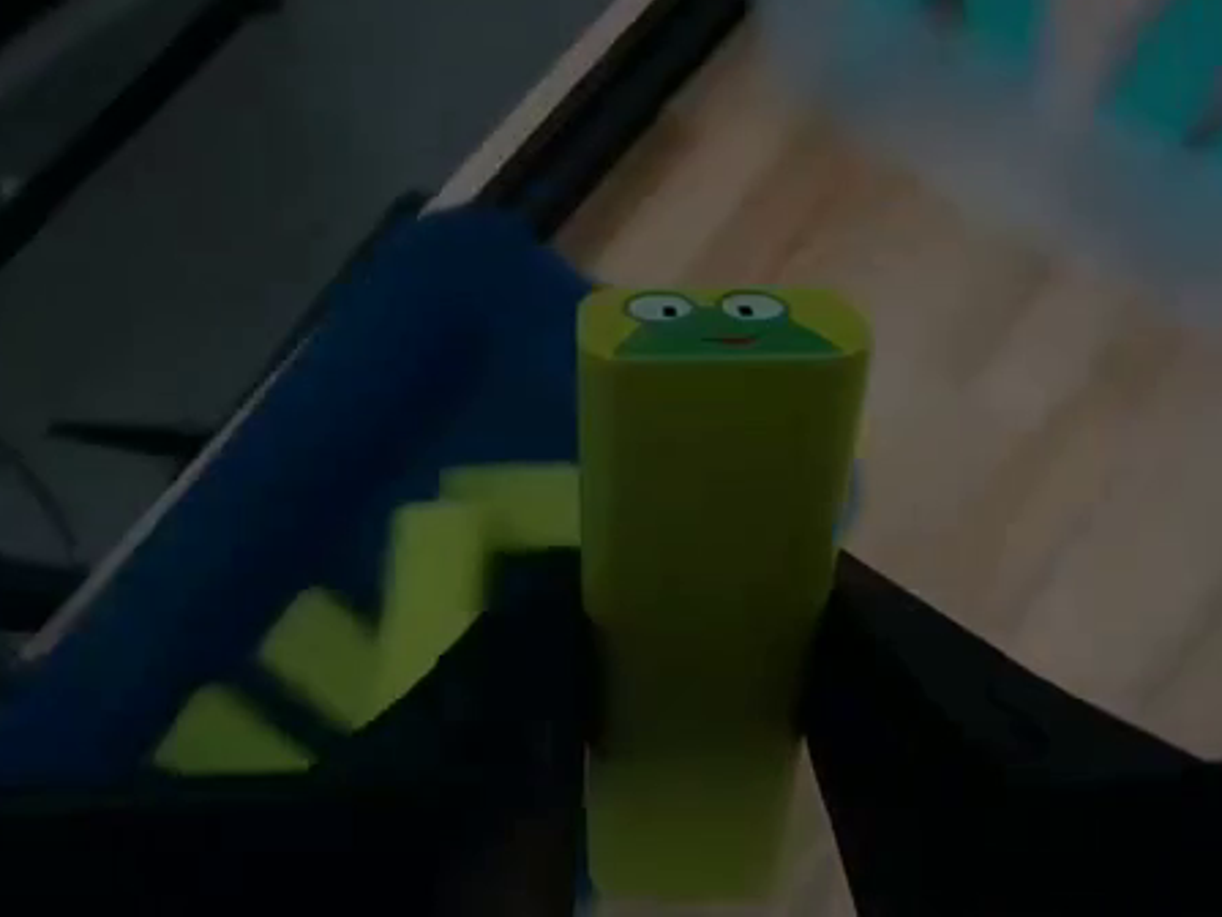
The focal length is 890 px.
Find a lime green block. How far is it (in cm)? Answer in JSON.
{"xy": [716, 536], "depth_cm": 8.5}
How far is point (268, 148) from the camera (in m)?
1.43
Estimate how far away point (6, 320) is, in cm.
137.9
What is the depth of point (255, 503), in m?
0.23
